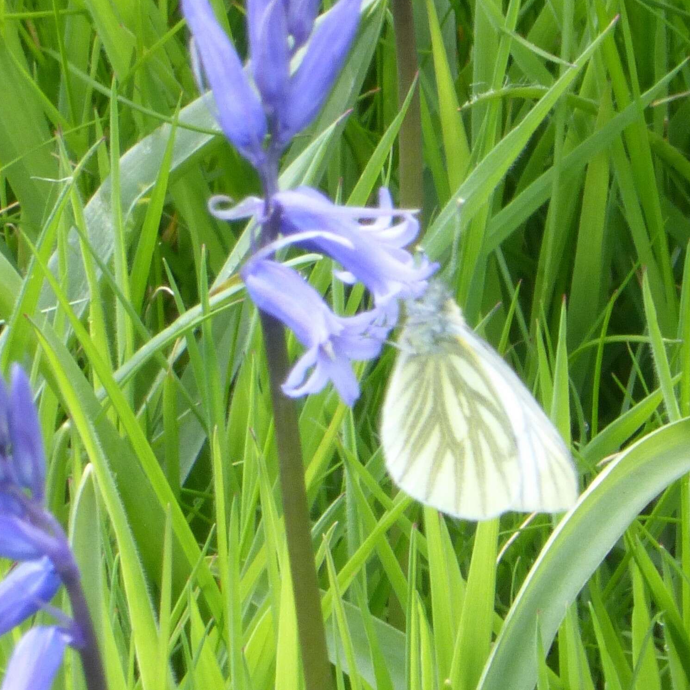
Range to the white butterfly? I'd estimate 16.4 cm.
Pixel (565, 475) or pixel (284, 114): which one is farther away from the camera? Pixel (565, 475) lies farther out.
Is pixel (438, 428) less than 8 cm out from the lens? no
